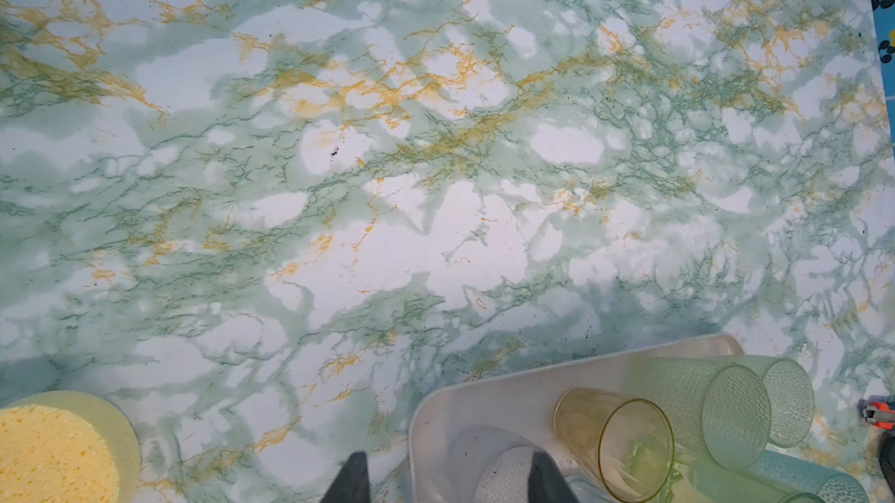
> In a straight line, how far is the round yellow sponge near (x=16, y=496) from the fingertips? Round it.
30 centimeters
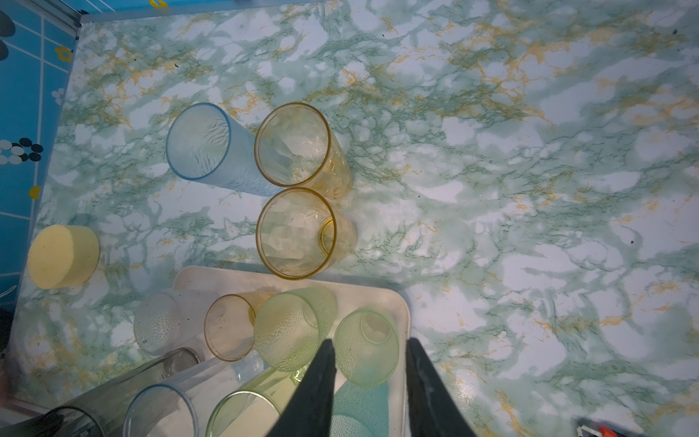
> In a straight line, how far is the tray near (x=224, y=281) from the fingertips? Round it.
38 centimeters
